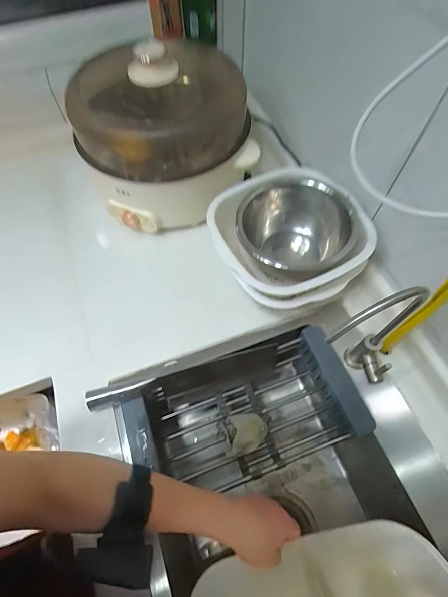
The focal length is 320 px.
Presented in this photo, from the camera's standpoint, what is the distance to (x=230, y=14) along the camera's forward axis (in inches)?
29.21

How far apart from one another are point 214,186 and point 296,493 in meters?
0.623

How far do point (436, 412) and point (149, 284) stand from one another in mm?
707

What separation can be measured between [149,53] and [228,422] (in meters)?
0.642

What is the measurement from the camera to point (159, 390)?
54.2 centimetres

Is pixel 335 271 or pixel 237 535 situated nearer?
pixel 237 535

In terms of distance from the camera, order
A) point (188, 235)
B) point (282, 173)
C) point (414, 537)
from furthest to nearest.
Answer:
point (188, 235) > point (282, 173) > point (414, 537)

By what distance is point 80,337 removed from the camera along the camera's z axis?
3.309ft

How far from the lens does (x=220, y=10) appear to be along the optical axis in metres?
0.742

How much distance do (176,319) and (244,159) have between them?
0.522 meters

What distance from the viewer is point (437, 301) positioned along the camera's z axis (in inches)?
15.32

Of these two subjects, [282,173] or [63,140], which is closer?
[282,173]

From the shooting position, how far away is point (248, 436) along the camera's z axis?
0.536 meters

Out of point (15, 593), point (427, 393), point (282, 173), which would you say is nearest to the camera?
point (15, 593)

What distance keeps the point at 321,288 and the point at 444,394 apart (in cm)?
25.4

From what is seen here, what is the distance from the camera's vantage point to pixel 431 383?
51.8 cm

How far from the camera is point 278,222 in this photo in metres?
0.597

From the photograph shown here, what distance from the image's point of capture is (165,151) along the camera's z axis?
55.5 centimetres

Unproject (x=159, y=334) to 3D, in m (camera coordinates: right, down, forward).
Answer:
(-0.213, 0.121, 1.054)

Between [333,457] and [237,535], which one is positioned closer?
[237,535]

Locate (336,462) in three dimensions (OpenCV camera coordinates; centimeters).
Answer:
(22.7, 33.2, 64.3)

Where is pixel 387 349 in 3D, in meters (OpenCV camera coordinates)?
(0.290, 0.090, 0.563)

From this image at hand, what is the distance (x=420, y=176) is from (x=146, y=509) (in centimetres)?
56.7
